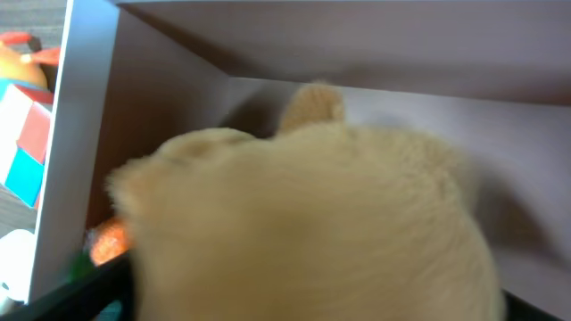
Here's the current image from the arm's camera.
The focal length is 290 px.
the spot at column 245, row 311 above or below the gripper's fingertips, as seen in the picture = below
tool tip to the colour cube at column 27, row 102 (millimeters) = 156
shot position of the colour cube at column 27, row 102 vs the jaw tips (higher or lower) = higher
